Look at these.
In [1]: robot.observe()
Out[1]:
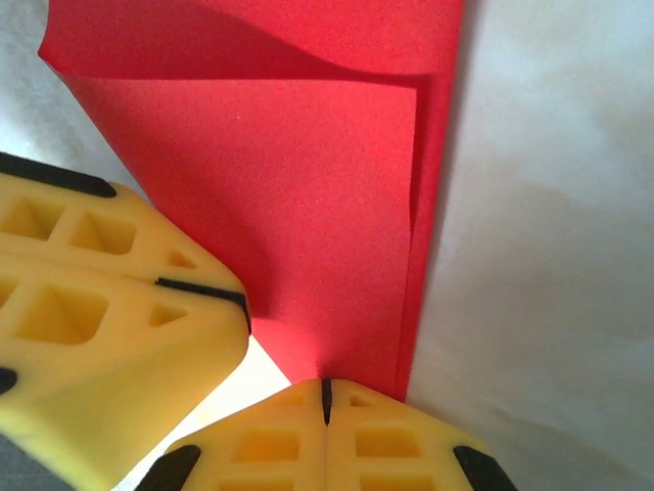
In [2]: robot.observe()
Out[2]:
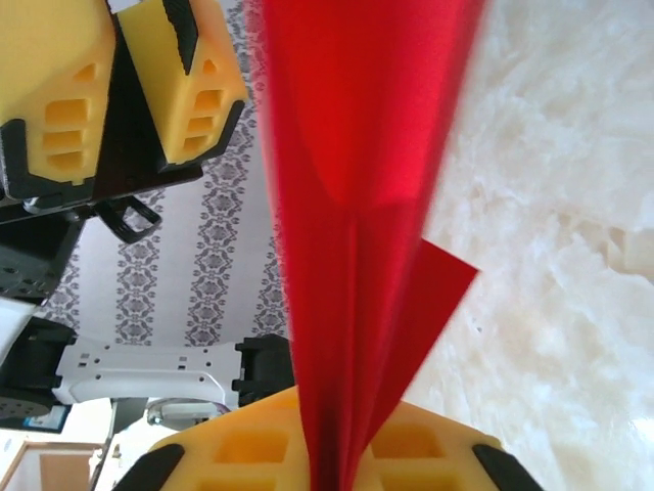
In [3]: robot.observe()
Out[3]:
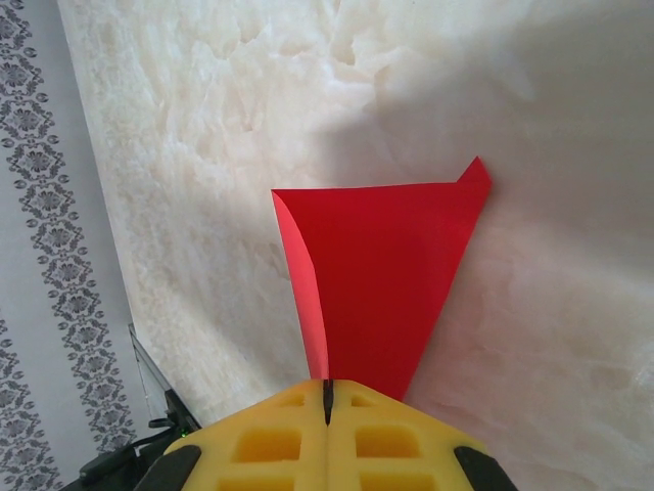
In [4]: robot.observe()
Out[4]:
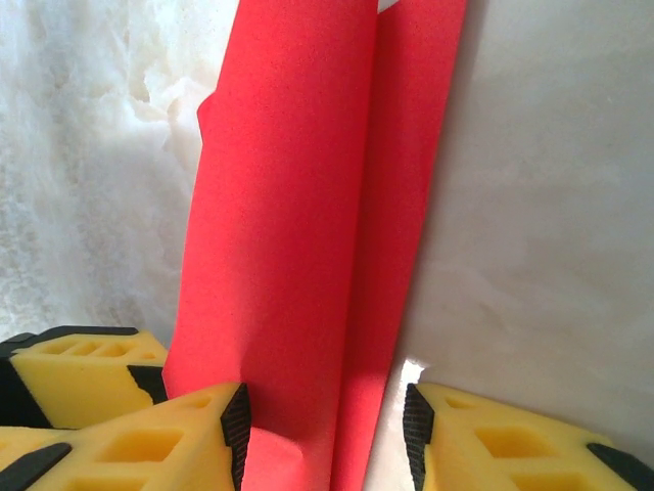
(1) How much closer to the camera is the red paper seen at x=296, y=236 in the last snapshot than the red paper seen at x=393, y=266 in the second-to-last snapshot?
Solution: 0.04 meters.
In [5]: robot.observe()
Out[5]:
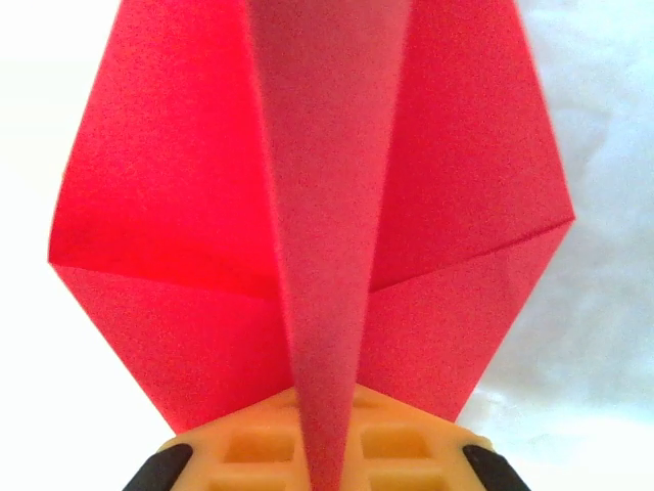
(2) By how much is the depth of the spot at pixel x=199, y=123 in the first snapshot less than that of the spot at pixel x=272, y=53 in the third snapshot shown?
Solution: 0.11 meters.
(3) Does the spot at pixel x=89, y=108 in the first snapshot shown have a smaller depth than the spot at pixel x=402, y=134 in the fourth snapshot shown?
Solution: No.
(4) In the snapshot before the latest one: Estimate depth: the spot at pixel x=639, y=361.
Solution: 0.06 meters.
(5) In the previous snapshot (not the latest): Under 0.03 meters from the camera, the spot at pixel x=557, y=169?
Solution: No.
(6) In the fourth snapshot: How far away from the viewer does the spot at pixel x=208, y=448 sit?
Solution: 0.07 meters.
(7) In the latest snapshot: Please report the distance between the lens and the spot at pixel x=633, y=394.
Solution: 0.09 meters.
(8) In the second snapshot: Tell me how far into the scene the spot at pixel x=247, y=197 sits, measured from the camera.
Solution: 0.73 meters.
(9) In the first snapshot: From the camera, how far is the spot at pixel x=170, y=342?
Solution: 0.06 meters.
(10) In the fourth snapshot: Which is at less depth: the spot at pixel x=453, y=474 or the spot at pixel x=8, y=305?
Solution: The spot at pixel x=453, y=474.
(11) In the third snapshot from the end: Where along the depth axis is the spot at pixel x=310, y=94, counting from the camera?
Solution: 0.18 meters.
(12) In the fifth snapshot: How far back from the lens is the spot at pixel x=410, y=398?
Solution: 0.09 meters.
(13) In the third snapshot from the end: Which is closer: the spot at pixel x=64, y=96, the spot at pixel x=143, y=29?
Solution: The spot at pixel x=143, y=29.
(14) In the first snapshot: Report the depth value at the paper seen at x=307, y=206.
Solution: 0.07 meters.
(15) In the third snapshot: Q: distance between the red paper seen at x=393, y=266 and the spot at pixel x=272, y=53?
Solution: 0.13 meters.
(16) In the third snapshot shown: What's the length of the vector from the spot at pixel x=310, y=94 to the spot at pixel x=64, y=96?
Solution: 0.59 meters.
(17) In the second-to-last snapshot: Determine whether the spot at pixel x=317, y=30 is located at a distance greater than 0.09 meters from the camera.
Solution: No.
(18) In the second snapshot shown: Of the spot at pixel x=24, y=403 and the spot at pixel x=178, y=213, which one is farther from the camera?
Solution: The spot at pixel x=178, y=213.
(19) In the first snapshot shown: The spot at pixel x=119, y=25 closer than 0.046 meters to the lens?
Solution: No.
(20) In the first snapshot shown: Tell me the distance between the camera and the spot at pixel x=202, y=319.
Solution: 0.07 meters.
